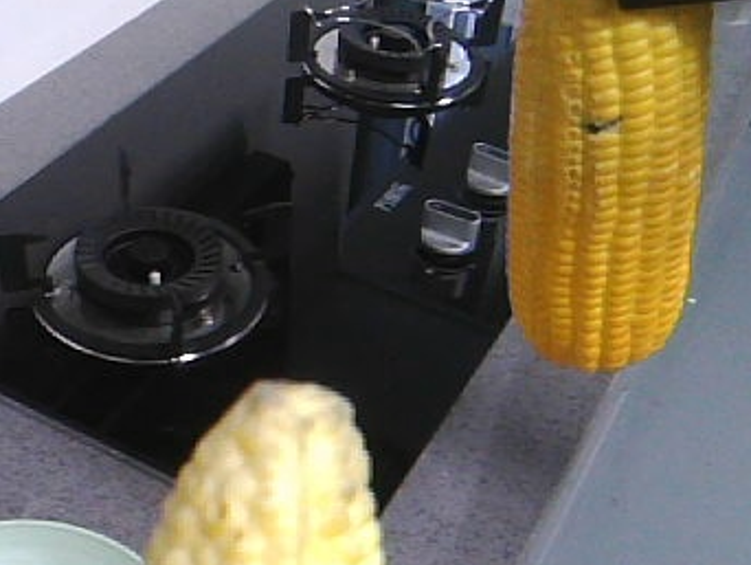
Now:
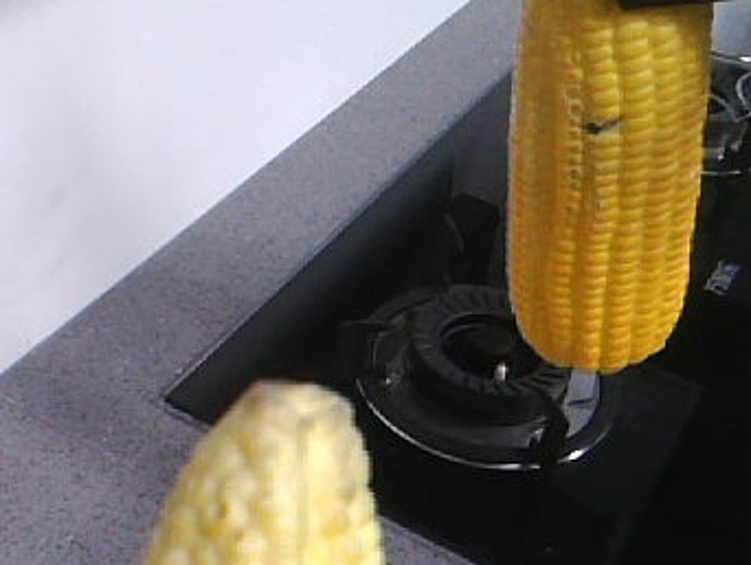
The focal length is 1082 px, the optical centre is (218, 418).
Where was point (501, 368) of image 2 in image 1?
[155, 274]
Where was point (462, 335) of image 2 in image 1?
[127, 249]
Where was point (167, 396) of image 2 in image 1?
out of view
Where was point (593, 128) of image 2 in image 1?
moved
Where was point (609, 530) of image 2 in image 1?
hidden
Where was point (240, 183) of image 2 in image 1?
out of view
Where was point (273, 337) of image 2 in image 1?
out of view
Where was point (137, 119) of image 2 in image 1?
out of view
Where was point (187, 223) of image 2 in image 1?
out of view
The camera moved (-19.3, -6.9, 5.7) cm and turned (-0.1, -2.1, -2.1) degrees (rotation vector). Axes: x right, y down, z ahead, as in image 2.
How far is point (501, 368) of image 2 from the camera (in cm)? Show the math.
Match in image 1: (155, 274)
Lens distortion: small
With the camera's turn undone = (155, 274) rotated by (0.1, 2.1, 2.1) degrees = (200, 271)
Shift in x = 200 - 501 = -301 px
Pixels from centre = 200 - 218 = -18 px
Depth = (focal length × move right - pixels from centre × move ahead) / shift = (1082 × (-19.3) - (-18) × 5.7) / (-301) = (-20882.6 - (-102.6)) / (-301) = -20780 / (-301) = 69.0 cm
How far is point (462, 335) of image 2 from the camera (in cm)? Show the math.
Match in image 1: (127, 249)
Lens distortion: small
With the camera's turn undone = (127, 249) rotated by (0.1, 2.1, 2.1) degrees = (173, 245)
Shift in x = 173 - 462 = -289 px
Pixels from centre = 173 - 218 = -45 px
Depth = (focal length × move right - pixels from centre × move ahead) / shift = (1082 × (-19.3) - (-45) × 5.7) / (-289) = (-20882.6 - (-256.5)) / (-289) = -20626.1 / (-289) = 71.4 cm
